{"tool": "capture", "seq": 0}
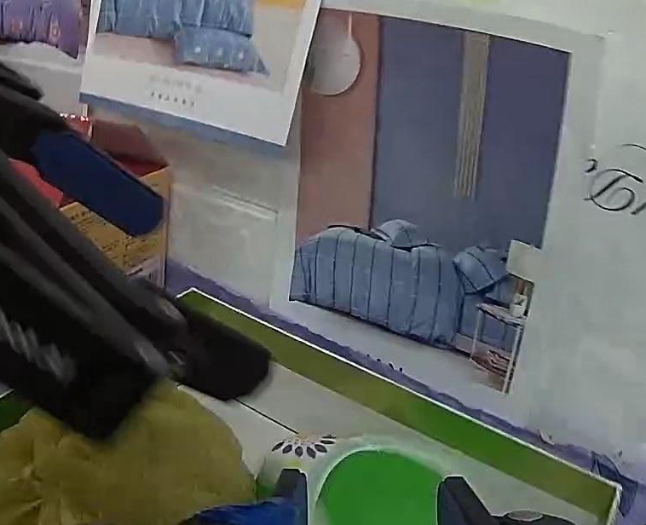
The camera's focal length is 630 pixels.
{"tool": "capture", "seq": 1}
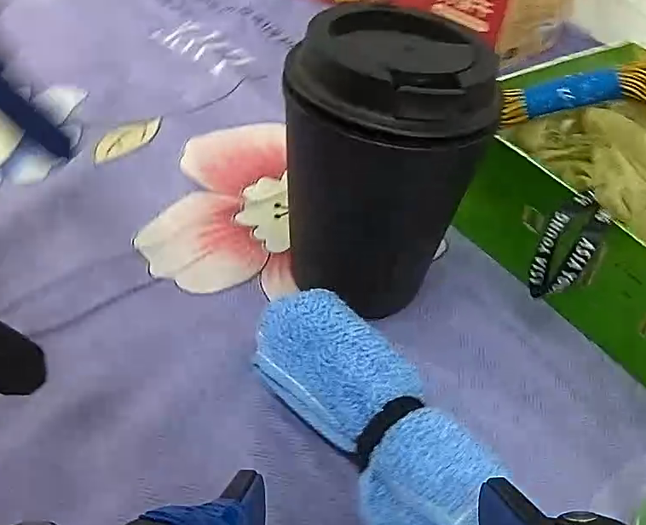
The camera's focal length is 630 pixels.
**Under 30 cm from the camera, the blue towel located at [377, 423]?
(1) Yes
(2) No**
1

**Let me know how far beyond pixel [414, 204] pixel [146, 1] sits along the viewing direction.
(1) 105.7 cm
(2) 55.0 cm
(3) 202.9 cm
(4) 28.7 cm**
4

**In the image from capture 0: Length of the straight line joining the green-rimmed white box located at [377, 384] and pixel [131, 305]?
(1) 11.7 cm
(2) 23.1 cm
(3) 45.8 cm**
2

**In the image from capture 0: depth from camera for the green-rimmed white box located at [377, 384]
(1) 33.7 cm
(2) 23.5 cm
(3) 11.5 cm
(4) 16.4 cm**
1

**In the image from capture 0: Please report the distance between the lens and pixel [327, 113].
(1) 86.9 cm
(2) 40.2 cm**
2

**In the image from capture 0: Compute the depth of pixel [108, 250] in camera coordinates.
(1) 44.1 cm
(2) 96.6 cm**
1

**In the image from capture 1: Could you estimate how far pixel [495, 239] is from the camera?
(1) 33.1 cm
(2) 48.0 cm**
1

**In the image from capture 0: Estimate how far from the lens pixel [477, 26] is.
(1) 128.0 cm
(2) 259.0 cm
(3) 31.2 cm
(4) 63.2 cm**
3

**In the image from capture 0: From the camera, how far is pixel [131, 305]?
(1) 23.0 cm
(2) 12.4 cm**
2

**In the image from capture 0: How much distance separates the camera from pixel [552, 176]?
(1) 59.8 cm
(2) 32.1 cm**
2

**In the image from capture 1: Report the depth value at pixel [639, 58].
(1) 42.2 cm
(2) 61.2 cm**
1

